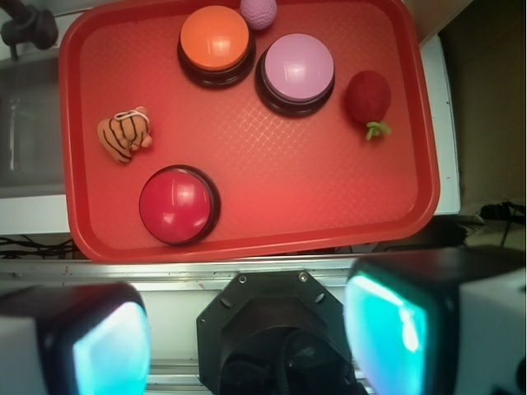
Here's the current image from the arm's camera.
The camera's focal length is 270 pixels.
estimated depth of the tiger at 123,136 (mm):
274
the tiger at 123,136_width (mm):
54
